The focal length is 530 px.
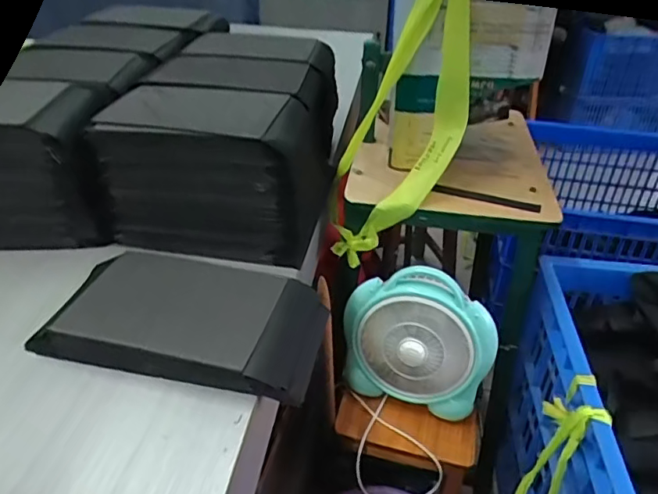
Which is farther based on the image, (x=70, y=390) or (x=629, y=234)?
(x=629, y=234)

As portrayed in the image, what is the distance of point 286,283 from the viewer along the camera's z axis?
628 millimetres

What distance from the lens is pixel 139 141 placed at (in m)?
0.65

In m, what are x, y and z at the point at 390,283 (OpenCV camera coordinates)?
(0.095, 0.056, 0.829)

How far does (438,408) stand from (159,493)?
0.53 m

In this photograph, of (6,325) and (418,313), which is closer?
(6,325)

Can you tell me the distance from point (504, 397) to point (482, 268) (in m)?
0.43

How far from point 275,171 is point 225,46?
483 mm

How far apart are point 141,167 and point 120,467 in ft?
1.16

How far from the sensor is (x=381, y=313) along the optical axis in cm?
87.1

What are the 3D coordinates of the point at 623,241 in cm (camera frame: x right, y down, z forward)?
(74.8, -1.5, 135.9)

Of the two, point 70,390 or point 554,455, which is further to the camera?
point 554,455

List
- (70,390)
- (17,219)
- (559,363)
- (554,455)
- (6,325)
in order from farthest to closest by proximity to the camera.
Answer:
(559,363) > (554,455) > (17,219) > (6,325) > (70,390)

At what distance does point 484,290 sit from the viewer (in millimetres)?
1555

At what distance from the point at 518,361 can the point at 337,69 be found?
0.70 m

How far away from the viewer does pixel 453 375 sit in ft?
2.77

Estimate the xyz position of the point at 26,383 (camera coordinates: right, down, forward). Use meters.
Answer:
(-0.310, 0.140, 0.549)

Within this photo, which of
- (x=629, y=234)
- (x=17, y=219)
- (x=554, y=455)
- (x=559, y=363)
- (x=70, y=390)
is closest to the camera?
(x=70, y=390)

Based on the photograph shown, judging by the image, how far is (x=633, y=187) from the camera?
6.180 ft

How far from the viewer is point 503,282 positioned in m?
1.51

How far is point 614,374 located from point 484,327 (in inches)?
8.51

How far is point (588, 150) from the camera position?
1932 mm

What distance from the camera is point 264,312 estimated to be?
1.885 ft
